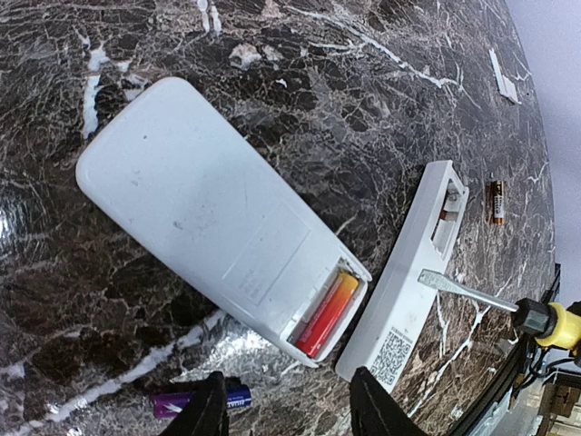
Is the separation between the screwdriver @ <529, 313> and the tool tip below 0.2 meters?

Yes

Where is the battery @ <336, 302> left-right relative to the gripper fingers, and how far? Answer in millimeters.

22 millimeters to the right to line up with the battery @ <336, 302>.

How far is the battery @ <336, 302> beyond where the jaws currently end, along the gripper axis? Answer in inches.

2.0 inches ahead.

